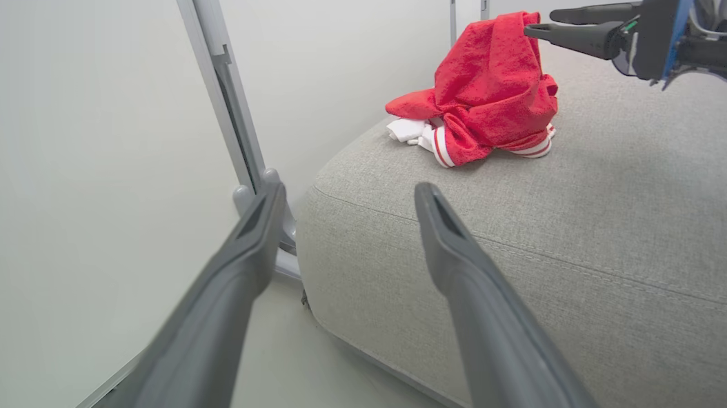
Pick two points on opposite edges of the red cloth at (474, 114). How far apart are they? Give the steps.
True size: about 14.1 cm
Endpoints: (460, 36), (482, 158)
Size in the image = sqrt((482 - 460)^2 + (158 - 36)^2) = 124 px
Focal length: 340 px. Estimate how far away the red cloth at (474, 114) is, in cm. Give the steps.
Distance from the camera = focal length * true size / size in the image = 340 * 14.1 / 124 = 38.7 cm
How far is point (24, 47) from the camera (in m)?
0.379
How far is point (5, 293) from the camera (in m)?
0.395
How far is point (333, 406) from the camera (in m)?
0.510
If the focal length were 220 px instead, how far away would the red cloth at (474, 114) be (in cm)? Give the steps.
Distance from the camera = focal length * true size / size in the image = 220 * 14.1 / 124 = 25.0 cm
